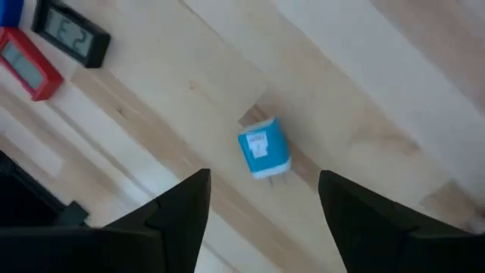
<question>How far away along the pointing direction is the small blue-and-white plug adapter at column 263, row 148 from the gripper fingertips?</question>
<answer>~74 millimetres.</answer>
